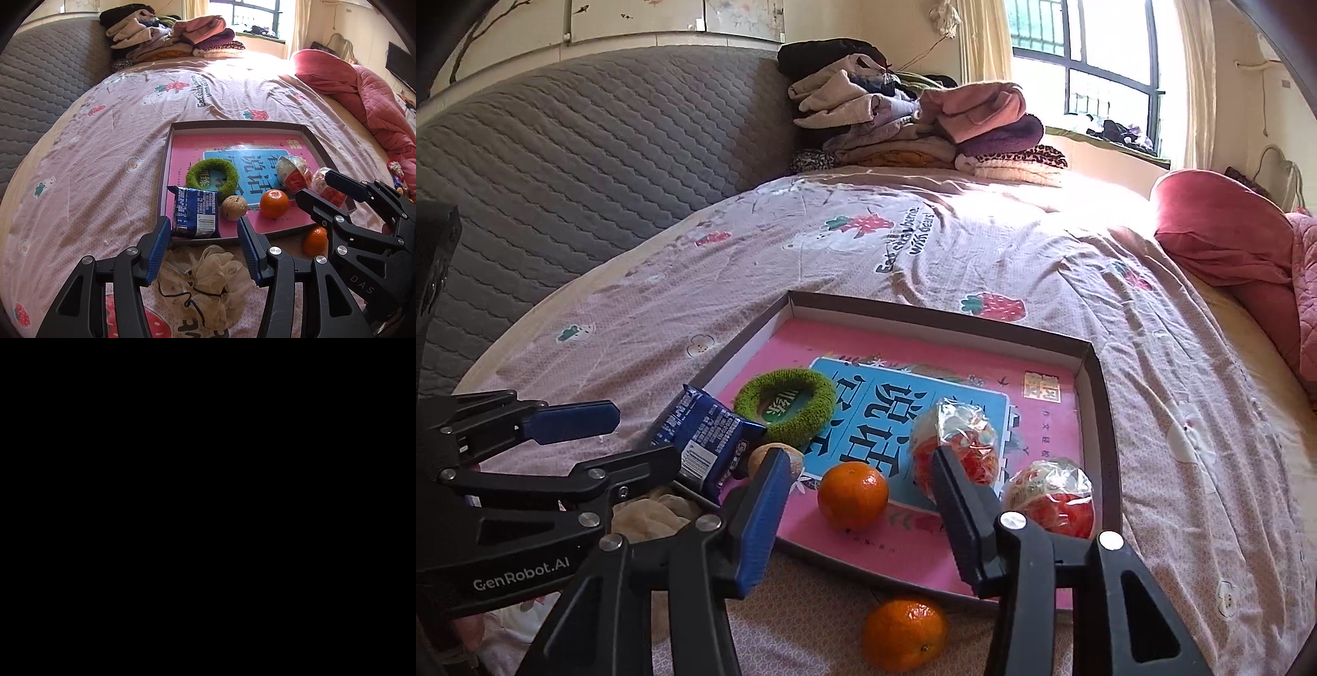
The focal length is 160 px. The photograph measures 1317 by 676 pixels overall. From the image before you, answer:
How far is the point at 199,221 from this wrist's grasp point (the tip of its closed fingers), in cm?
3.9

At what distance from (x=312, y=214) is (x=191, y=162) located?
8.00 inches

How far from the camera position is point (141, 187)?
233 millimetres

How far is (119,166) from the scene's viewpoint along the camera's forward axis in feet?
0.824

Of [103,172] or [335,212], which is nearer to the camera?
[335,212]

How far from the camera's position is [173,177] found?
247 millimetres

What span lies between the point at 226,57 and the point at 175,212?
113.1 centimetres

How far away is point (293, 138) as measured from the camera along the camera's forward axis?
0.311 metres

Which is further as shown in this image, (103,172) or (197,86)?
(197,86)

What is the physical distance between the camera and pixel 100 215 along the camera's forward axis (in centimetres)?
19.9

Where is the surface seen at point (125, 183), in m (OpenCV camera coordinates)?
(-0.127, 0.008, 0.234)

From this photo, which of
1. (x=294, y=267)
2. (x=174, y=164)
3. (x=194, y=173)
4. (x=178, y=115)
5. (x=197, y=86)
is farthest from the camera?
(x=197, y=86)

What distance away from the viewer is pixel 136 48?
771mm

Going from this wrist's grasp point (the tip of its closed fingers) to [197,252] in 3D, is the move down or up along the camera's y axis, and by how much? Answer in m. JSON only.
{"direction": "down", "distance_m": 0.045}

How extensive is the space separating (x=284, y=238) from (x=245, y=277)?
0.267ft

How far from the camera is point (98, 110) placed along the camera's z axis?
1.275 ft

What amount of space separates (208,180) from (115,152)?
0.193 meters

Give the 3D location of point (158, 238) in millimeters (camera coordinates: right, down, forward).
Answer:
(-28, 35, 88)

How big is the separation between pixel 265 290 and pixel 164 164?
22.1 cm

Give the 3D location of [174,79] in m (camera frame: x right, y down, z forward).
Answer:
(-0.116, -0.369, 0.508)

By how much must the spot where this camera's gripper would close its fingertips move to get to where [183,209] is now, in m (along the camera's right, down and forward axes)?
(-0.023, -0.002, 0.035)

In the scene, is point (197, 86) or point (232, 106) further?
point (197, 86)

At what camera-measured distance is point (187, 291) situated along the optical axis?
118mm

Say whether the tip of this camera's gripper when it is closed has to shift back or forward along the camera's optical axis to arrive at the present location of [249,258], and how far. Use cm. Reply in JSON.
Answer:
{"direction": "back", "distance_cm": 4.7}

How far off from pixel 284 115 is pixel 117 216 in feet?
1.469

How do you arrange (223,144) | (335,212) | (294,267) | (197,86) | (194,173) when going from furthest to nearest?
(197,86) > (223,144) > (194,173) > (335,212) > (294,267)

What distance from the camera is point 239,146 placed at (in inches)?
11.49
